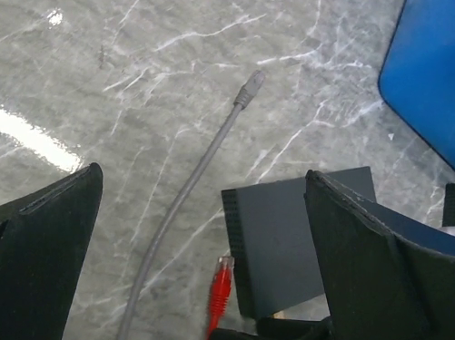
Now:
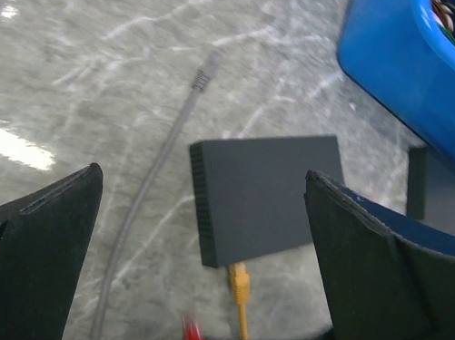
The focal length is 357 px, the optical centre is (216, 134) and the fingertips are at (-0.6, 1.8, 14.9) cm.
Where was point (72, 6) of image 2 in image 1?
[127, 18]
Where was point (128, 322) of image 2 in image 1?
[152, 332]
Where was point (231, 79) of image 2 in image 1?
[272, 99]
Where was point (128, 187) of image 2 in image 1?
[165, 197]
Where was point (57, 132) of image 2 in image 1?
[102, 137]
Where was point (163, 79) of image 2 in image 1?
[207, 94]
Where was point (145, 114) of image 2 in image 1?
[187, 127]
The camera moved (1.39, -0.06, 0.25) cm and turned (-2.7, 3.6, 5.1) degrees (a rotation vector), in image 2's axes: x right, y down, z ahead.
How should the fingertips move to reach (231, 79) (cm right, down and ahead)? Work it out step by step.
Match in image 1: (272, 99)
Lens distortion: small
With the camera's turn undone = (272, 99) rotated by (2.7, -3.6, -5.1) degrees = (245, 78)
Disparity in x = 245 − 231 = 14 px
Pixels from centre = 245 − 216 = 29 px
Depth = (focal length × move right − pixels from centre × move ahead) ÷ disparity = (357 × 1.39 − 29 × 0.25) ÷ 14 = (496.23 − 7.25) ÷ 14 = 488.98 ÷ 14 = 34.9 cm
Right of the camera = (x − centre x) × depth ÷ focal length = (231 − 216) × 34.9 ÷ 357 = 1.5 cm
Down from the camera = (y − centre y) × depth ÷ focal length = (79 − 134) × 34.9 ÷ 357 = -5.4 cm
Offset = (right, down, depth) − fingertips = (1.5, -5.4, 34.9) − (-0.6, 1.8, 14.9) = (2.1, -7.2, 20.0) cm
If I closed now, would that point be between the fingertips? no
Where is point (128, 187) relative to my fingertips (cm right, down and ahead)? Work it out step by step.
Match in image 1: (165, 197)
Lens distortion: small
With the camera's turn undone = (165, 197) rotated by (2.7, -3.6, -5.1) degrees = (147, 186)
Disparity in x = 147 − 128 = 19 px
Pixels from centre = 147 − 216 = -69 px
Depth = (focal length × move right − pixels from centre × move ahead) ÷ disparity = (357 × 1.39 − (-69) × 0.25) ÷ 19 = (496.23 − (-17.25)) ÷ 19 = 513.48 ÷ 19 = 27.0 cm
Right of the camera = (x − centre x) × depth ÷ focal length = (128 − 216) × 27.0 ÷ 357 = -6.7 cm
Down from the camera = (y − centre y) × depth ÷ focal length = (187 − 134) × 27.0 ÷ 357 = 4.0 cm
Offset = (right, down, depth) − fingertips = (-6.7, 4.0, 27.0) − (-0.6, 1.8, 14.9) = (-6.1, 2.2, 12.1) cm
If I closed now, would that point be between the fingertips? no
